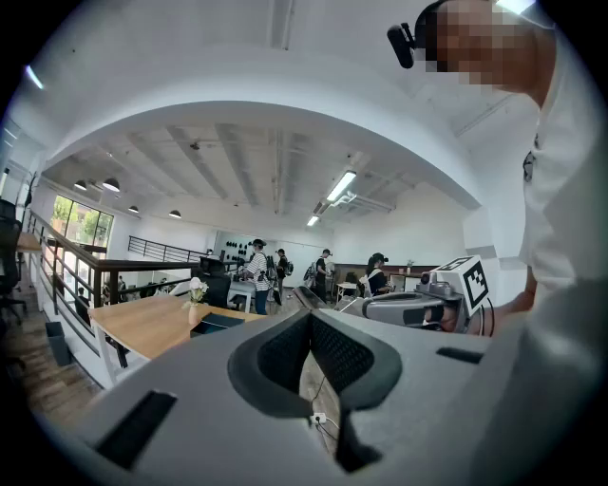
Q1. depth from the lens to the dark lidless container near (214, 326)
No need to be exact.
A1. 0.7 meters or so.

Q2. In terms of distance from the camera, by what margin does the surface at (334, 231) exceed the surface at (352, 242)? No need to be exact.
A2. By about 1.3 meters.

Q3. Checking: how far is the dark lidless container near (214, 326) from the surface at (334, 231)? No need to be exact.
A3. Around 5.9 meters, point to point.

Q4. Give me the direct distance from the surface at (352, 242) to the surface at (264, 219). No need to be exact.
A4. Around 3.7 meters.

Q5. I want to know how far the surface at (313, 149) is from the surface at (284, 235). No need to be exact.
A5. roughly 3.9 meters

